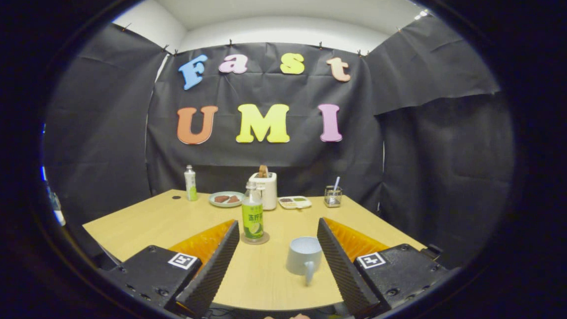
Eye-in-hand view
The distance between the lens and the bottle at (252,213) is 42.5 centimeters.
The straight-line distance between the green plate at (226,199) and the coaster at (255,241) is 47.1 centimeters.
From the lens, the small divided tray at (294,202) is about 80.7 centimeters away.
In this image, the depth of the white toaster at (268,190) is roughly 71.8 centimeters.
Looking through the camera, the green plate at (226,199) is about 83.0 centimeters away.
The straight-line distance between the small divided tray at (294,202) and the cup at (304,256) is 54.8 centimeters.
